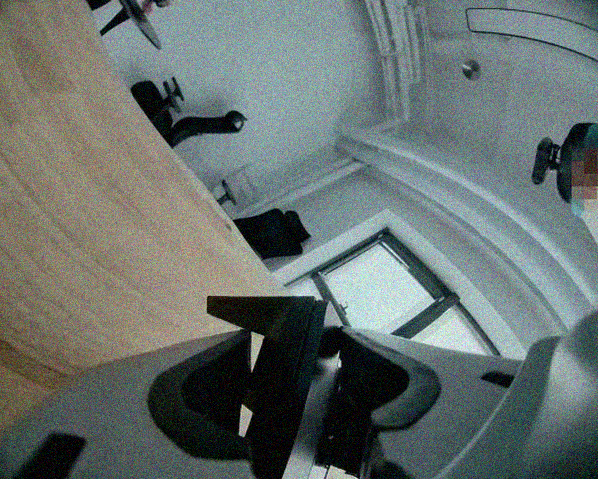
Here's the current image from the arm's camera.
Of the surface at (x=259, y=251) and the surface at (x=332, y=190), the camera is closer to the surface at (x=259, y=251).
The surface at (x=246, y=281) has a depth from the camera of 0.36m.
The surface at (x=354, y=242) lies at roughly 1.73m from the camera.
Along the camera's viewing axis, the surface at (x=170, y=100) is 0.80m out.
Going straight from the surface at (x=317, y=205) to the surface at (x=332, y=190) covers 0.29m.
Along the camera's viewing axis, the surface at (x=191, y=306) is 0.17m out.
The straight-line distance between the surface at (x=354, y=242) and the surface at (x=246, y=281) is 1.53m.
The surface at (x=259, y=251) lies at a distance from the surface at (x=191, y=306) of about 1.25m.
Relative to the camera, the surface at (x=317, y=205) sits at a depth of 1.96m.
